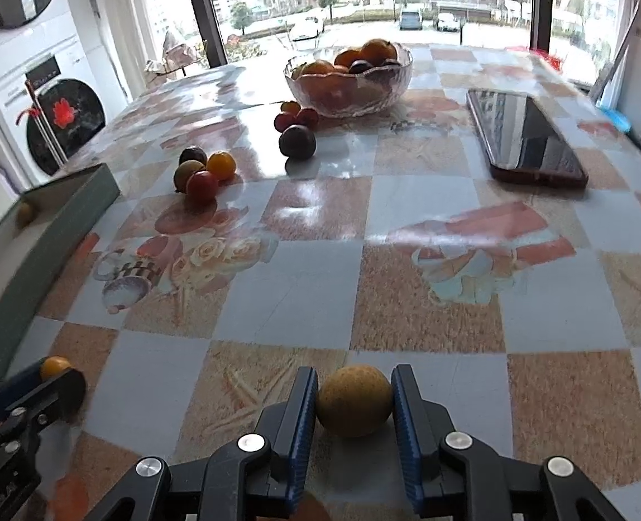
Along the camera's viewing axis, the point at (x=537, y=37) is 1.210 m out.
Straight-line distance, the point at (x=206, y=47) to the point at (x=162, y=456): 2.022 m.
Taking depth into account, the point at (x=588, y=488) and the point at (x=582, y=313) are 0.109 m apart.
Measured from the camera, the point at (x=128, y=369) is 0.151 m away.
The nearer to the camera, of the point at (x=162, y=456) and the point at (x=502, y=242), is the point at (x=162, y=456).
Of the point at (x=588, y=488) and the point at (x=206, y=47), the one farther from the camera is the point at (x=206, y=47).
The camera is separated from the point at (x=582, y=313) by 0.125 m.
